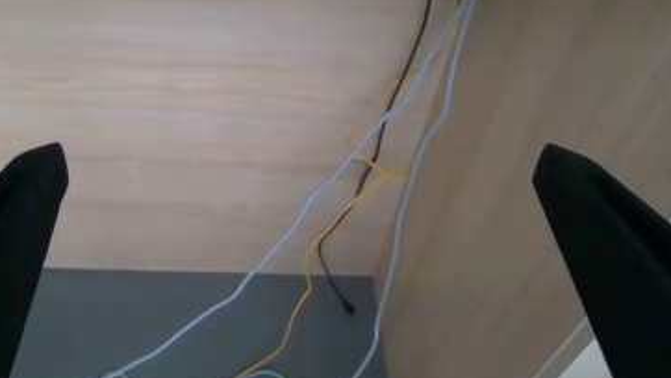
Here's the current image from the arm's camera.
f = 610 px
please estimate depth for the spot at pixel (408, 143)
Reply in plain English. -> The spot at pixel (408, 143) sits 106.5 cm from the camera.
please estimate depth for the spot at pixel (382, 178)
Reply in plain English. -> The spot at pixel (382, 178) sits 112.0 cm from the camera.
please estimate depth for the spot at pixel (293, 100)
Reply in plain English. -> The spot at pixel (293, 100) sits 98.3 cm from the camera.
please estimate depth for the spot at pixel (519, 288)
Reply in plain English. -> The spot at pixel (519, 288) sits 73.1 cm from the camera.
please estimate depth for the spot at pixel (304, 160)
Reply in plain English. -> The spot at pixel (304, 160) sits 107.6 cm from the camera.
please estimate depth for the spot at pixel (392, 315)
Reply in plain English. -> The spot at pixel (392, 315) sits 118.2 cm from the camera.
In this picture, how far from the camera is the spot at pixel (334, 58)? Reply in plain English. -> Along the camera's viewing axis, the spot at pixel (334, 58) is 93.2 cm out.
